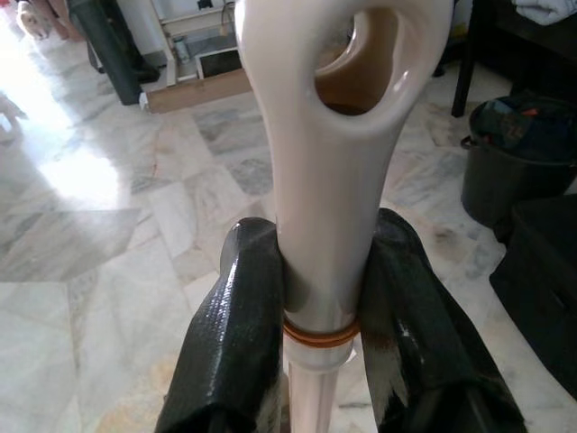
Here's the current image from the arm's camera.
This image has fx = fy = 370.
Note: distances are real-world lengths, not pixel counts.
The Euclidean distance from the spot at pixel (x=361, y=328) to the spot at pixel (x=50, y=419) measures 102.8 cm.
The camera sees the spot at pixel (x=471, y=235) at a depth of 100.9 cm.
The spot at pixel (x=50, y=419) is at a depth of 82.7 cm.
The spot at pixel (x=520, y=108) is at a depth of 94.5 cm.
